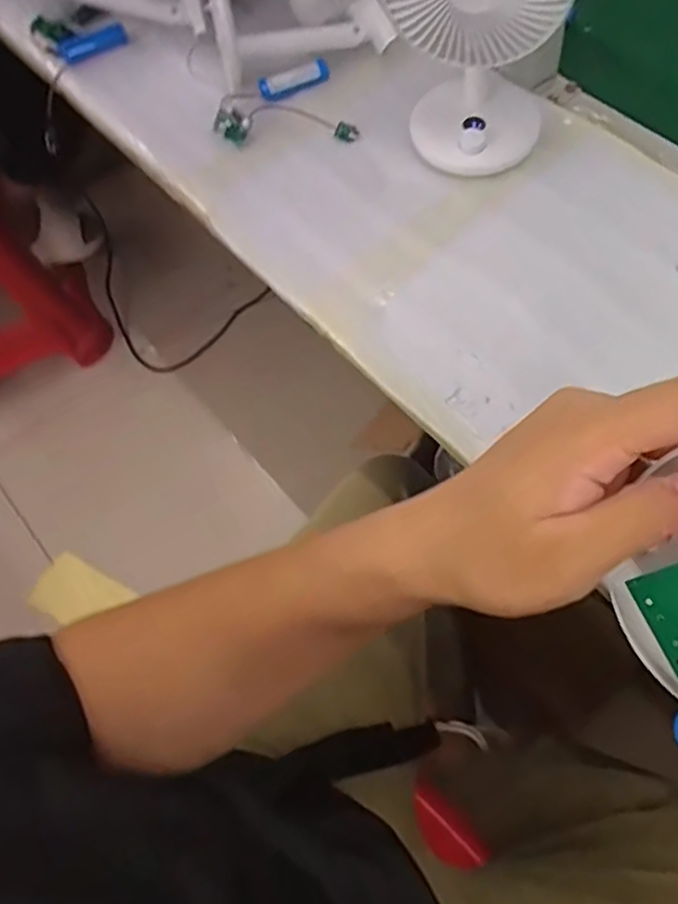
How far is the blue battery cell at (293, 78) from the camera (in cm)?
62.9
